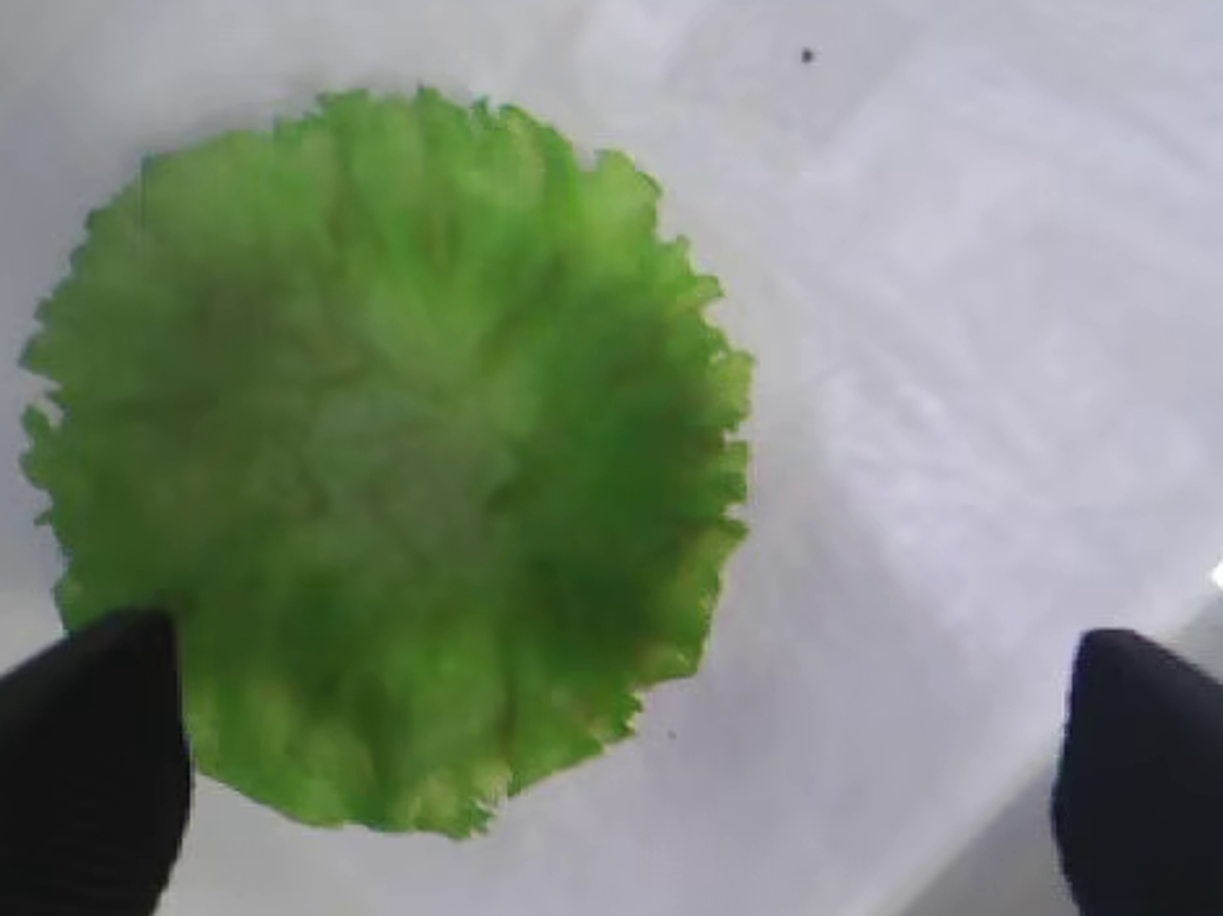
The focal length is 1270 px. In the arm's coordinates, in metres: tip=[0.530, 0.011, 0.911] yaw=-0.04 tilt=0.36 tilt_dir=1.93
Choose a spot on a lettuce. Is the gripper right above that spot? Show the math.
Lettuce: at (389, 451)
Spot straight below the gripper: (704, 561)
Gap right in the image: about -0.050 m
Gap up in the image: about 0.017 m
Image right, in the arm's axes = (cos(yaw), sin(yaw)) = (cos(-0.04), sin(-0.04)) = (0.999, -0.040)
Image up, in the arm's axes = (-sin(yaw), cos(yaw)) = (0.040, 0.999)
Move = gap right * image right + gap up * image up = -0.050 * (0.999, -0.040) + 0.017 * (0.040, 0.999) = (-0.049, 0.019) m
New position = tip + move = (0.530, 0.011) + (-0.049, 0.019) = (0.481, 0.030) m
Length of the move = sqrt((-0.049)^2 + 0.019^2) = 0.053 m
Lined up (within 0.02 m)? 0.053 >= 0.02, so no
